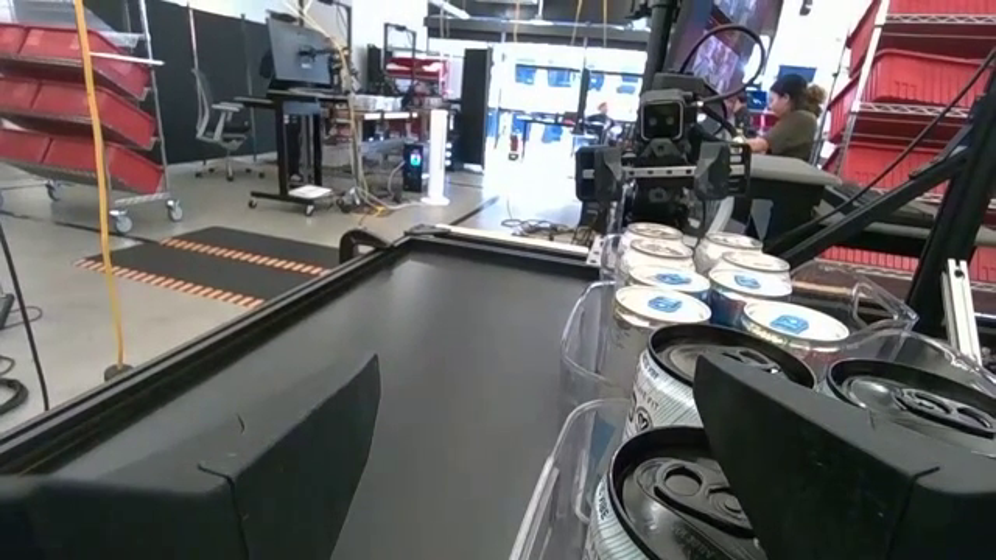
How far from the tips of my gripper is the blue-and-white can @ x=659, y=277? -> About 0.227 m
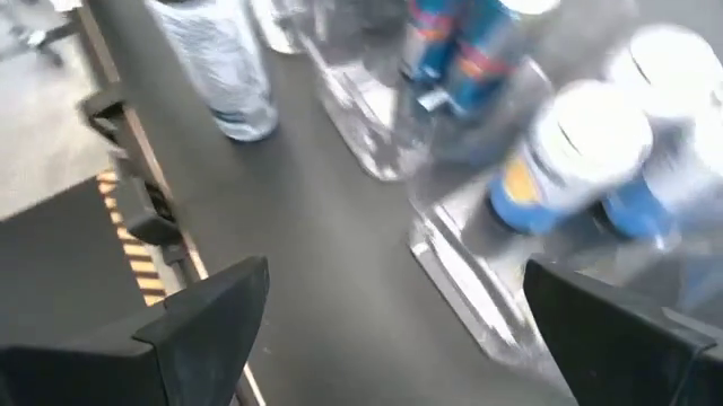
How far from the tips of my gripper is the soda can @ x=503, y=26? -> About 0.234 m
